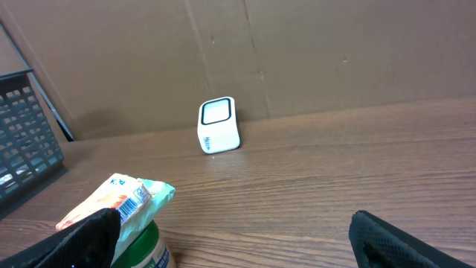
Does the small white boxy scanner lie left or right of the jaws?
left

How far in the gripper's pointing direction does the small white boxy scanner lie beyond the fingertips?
410 mm

